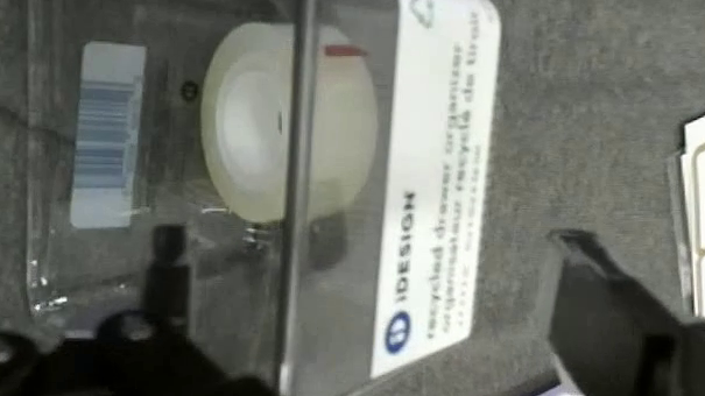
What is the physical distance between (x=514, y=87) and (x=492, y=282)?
78 millimetres

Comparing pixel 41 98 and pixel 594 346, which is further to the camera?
pixel 41 98

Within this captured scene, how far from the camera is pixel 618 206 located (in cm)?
39.4

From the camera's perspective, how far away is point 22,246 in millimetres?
232

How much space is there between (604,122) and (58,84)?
23.6 centimetres

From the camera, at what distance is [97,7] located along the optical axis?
231 mm

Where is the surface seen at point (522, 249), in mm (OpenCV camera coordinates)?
(68, 21, 362)

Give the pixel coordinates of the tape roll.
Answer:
(272,118)

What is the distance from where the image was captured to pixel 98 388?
112mm

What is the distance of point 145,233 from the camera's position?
9.99 inches

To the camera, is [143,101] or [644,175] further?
[644,175]

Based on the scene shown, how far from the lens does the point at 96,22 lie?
231 millimetres

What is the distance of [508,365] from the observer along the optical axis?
37.2cm

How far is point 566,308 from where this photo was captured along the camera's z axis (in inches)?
6.57

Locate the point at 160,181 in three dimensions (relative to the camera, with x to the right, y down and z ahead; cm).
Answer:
(-5.8, -0.5, 25.3)

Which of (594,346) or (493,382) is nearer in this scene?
(594,346)

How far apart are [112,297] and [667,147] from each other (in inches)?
10.48

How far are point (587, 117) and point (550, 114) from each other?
2.3 centimetres
